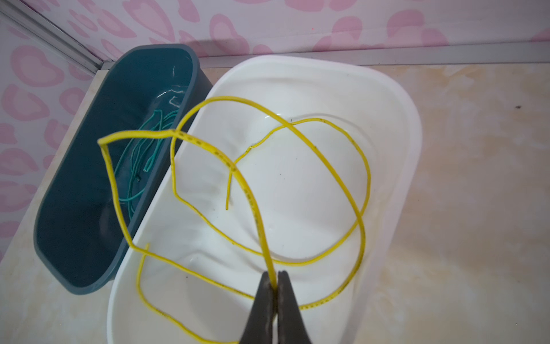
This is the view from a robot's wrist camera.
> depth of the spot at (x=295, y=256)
17.1 cm
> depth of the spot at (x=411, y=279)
14.1 cm
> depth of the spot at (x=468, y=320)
12.5 cm
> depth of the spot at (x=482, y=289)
12.7 cm
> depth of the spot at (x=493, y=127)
14.8 cm
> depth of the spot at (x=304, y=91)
16.5 cm
